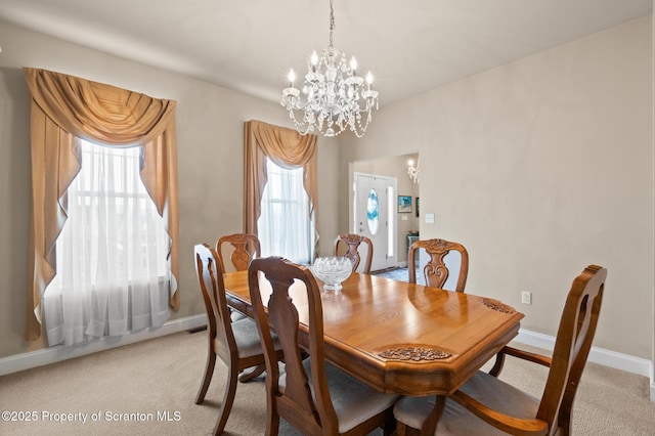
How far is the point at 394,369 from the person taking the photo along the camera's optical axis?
940mm

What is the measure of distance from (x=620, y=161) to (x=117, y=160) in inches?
169

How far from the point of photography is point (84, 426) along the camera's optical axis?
178 centimetres

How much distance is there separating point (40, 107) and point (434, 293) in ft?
10.5

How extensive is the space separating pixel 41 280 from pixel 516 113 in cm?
441

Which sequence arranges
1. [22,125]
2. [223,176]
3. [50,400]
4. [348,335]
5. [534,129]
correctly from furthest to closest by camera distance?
[223,176] → [534,129] → [22,125] → [50,400] → [348,335]

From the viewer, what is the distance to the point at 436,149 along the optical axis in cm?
362

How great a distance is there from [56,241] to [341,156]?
357 centimetres

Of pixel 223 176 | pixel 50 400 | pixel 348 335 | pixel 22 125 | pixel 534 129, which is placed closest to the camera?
pixel 348 335

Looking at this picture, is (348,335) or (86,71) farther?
(86,71)

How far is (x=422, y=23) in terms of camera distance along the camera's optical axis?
7.83ft

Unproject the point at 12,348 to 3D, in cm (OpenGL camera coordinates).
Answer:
(-246, -102, -239)

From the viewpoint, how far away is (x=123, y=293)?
9.25 ft

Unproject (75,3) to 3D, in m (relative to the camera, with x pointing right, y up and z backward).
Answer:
(-1.79, 1.52, -2.17)

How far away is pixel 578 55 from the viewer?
263 cm

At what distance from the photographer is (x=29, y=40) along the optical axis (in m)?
2.45

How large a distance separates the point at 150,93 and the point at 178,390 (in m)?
2.73

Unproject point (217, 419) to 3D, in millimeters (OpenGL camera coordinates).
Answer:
(-625, -1142, -1735)

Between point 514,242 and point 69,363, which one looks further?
point 514,242

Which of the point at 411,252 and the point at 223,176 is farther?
the point at 223,176

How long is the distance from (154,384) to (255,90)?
3.14 metres

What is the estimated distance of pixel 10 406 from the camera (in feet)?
6.40

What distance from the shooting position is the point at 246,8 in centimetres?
223
